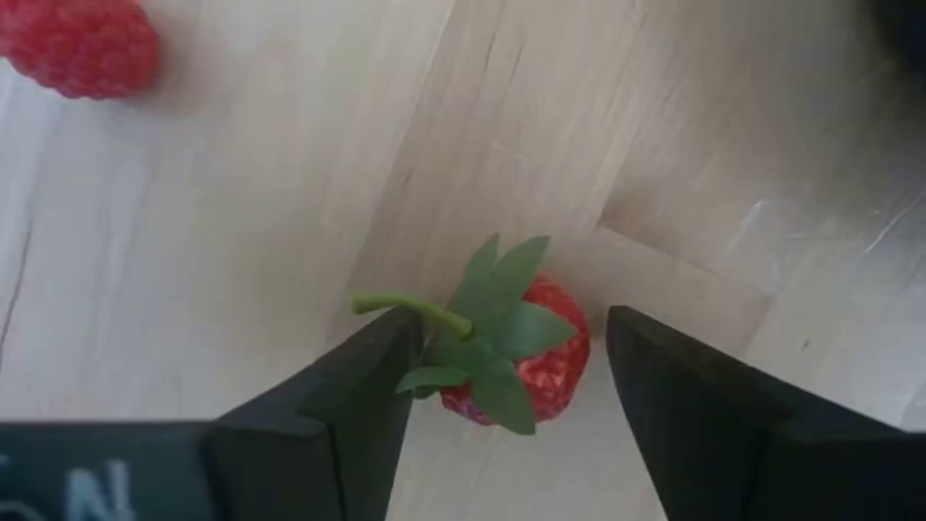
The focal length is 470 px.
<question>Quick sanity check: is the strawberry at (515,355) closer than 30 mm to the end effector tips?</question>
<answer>yes</answer>
